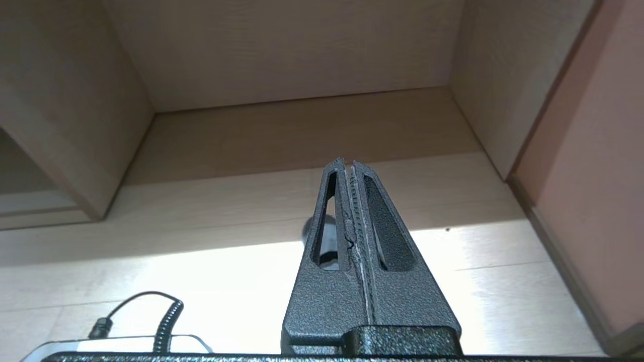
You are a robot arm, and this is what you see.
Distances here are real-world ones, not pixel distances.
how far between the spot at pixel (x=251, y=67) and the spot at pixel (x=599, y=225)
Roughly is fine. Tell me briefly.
About 109 cm, straight-line.
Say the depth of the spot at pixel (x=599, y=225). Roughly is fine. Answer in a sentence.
I'd estimate 62 cm.
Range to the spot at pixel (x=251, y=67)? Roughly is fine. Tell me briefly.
117 cm or so.
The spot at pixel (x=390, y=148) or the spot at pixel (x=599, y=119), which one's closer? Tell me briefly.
The spot at pixel (x=599, y=119), I think.
